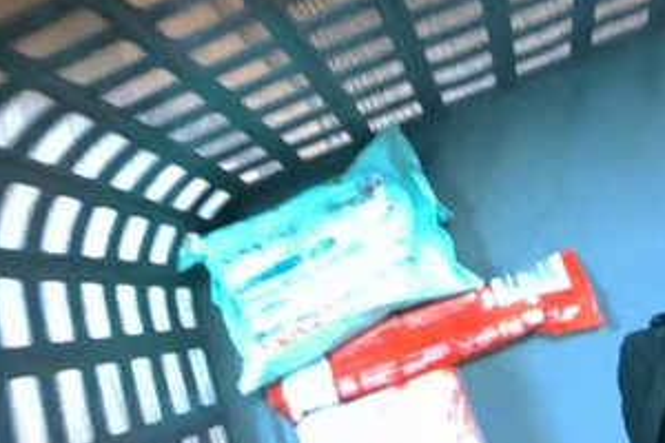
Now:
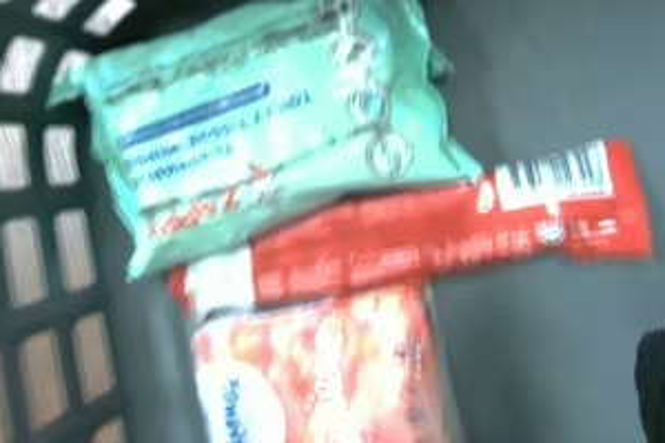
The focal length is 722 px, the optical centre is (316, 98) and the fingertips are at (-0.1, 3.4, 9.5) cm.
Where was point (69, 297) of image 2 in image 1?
[197, 413]
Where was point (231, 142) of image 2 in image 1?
[313, 281]
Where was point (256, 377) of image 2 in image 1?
out of view
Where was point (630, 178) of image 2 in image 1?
[580, 275]
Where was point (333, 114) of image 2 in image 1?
[381, 254]
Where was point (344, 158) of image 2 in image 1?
[391, 283]
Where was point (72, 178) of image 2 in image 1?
[192, 324]
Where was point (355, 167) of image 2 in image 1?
[399, 288]
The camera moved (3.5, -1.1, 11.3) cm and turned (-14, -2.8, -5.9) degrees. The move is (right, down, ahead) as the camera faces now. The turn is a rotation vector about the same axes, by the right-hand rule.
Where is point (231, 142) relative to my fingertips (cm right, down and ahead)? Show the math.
Match in image 1: (313, 281)
Lens distortion: small
Corrected for the turn = (313, 281) rotated by (14, 2.8, 5.9) degrees = (339, 102)
Disparity in x = 339 - 231 = 108 px
Pixels from centre = 339 - 316 = 23 px
Depth = (focal length × move right - pixels from centre × move ahead) / disparity = (722 × 3.5 - 23 × 11.3) / 108 = (2527 - 259.9) / 108 = 2267.1 / 108 = 21.0 cm
Right of the camera = (x - centre x) × depth / focal length = (231 - 316) × 21.0 / 722 = -2.5 cm
Down from the camera = (y - centre y) × depth / focal length = (142 - 98) × 21.0 / 722 = 1.3 cm
From the fingertips = (right, down, depth) - fingertips = (-2.5, 1.3, 21.0) - (-0.1, 3.4, 9.5) = (-2.4, -2.1, 11.5) cm
Between the fingers? no
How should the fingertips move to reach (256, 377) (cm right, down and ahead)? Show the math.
Match in image 1: out of view, so can't triangulate
Estimated depth ≈ 21.8 cm
Right of the camera = (x - centre x) × depth / focal length = (256 - 316) × 21.8 / 722 = -1.8 cm
Down from the camera = (y - centre y) × depth / focal length = (377 - 98) × 21.8 / 722 = 8.4 cm
From the fingertips = (right, down, depth) - fingertips = (-1.8, 8.4, 21.8) - (-0.1, 3.4, 9.5) = (-1.7, 5.0, 12.3) cm
Between the fingers? no
